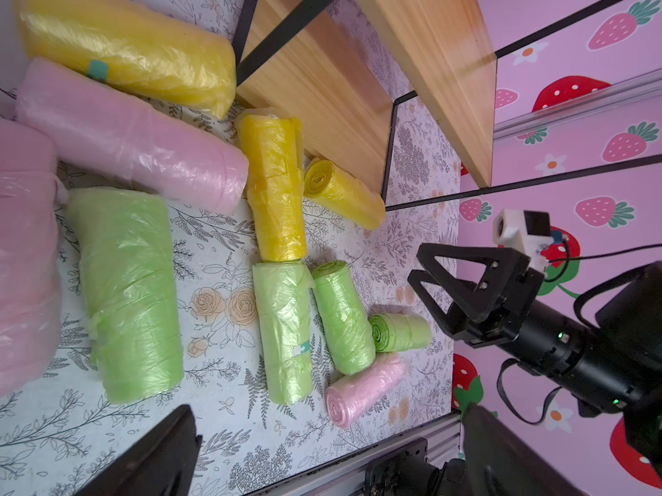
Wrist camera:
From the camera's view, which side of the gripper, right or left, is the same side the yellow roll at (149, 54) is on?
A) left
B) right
A) left

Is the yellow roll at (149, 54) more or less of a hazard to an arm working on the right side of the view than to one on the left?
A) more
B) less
B) less

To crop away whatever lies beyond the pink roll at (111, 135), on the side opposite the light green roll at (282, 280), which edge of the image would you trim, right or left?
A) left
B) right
A) left

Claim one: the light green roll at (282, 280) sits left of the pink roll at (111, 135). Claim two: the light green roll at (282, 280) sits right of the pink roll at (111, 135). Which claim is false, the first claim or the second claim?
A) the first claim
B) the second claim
A) the first claim

